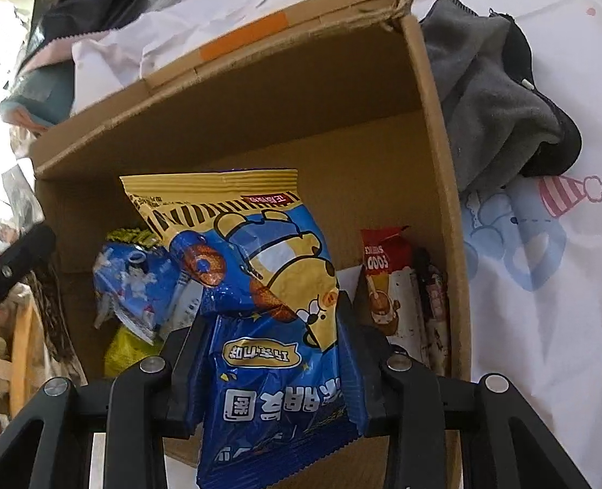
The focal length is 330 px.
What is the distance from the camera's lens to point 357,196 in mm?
198

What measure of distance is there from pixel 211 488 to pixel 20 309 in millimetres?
1721

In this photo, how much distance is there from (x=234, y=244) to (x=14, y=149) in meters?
0.99

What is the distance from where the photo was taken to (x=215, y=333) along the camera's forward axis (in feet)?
0.32

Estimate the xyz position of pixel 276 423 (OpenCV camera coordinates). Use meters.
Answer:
(-0.006, 0.054, 0.090)

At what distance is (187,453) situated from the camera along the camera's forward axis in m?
0.15

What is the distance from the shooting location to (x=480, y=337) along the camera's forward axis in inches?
6.94

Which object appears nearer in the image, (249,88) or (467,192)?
(249,88)

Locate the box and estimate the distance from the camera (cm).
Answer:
(288, 83), 13.4 cm

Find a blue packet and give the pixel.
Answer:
(131, 284)

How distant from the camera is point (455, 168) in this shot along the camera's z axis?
7.30 inches

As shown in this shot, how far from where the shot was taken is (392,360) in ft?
0.27

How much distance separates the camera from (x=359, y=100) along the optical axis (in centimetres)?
15.8

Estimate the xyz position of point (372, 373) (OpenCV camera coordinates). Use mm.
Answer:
(19, 33, 81)

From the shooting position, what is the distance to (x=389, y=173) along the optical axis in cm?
18.9

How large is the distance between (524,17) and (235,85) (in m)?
0.28

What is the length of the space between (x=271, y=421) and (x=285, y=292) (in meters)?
0.04

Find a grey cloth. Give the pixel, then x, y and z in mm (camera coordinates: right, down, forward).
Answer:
[494, 89], at (118, -89, 160)

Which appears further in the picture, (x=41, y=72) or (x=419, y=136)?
(x=41, y=72)

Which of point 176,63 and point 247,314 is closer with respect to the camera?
point 247,314
